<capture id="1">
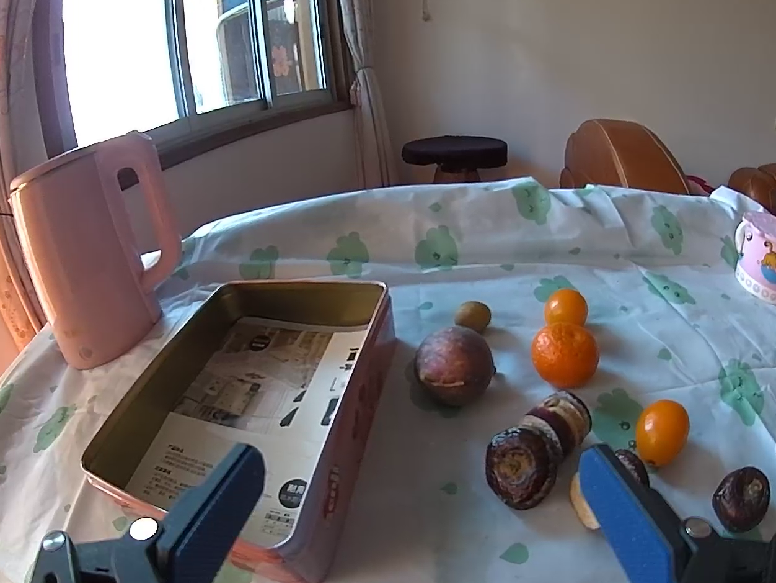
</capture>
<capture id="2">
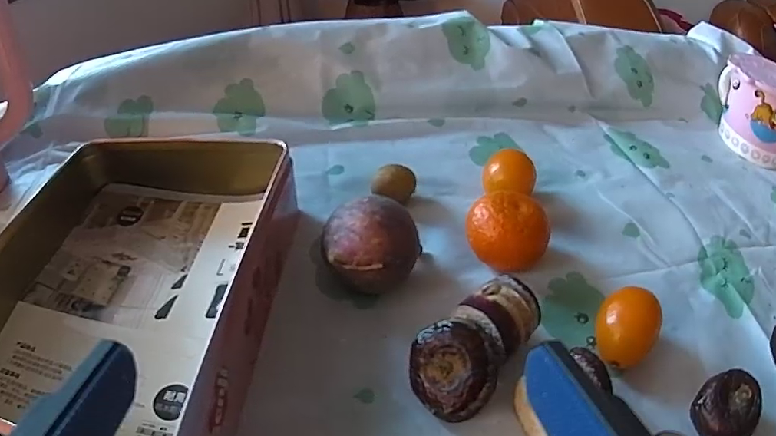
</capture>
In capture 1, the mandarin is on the right.
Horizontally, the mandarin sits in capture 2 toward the right.
